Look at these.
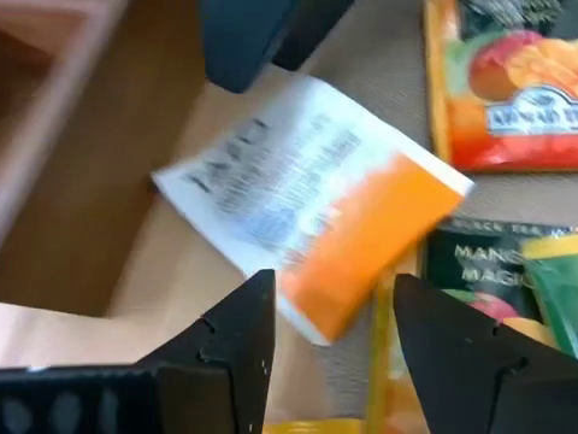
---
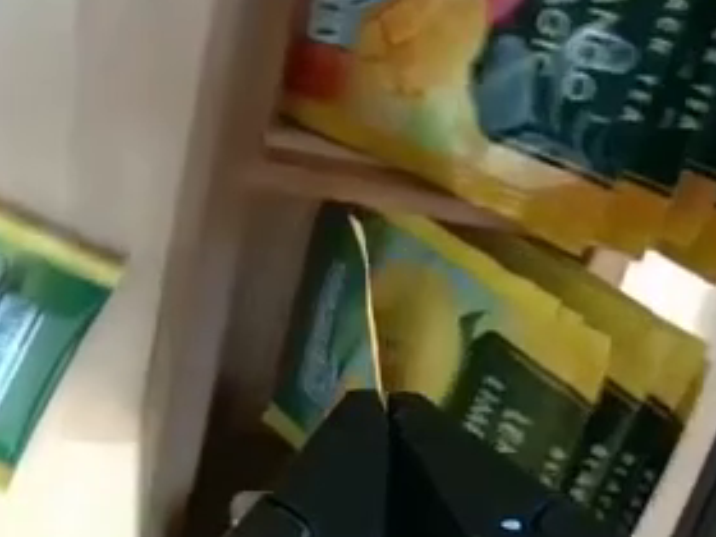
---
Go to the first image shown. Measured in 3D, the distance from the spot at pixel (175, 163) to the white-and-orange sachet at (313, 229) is six centimetres.
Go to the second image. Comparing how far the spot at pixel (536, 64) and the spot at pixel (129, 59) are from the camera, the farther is the spot at pixel (129, 59).
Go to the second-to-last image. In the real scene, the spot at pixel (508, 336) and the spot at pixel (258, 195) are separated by eight centimetres, point to point.
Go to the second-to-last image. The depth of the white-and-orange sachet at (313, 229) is twelve centimetres.
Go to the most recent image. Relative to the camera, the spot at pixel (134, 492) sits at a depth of twenty-one centimetres.
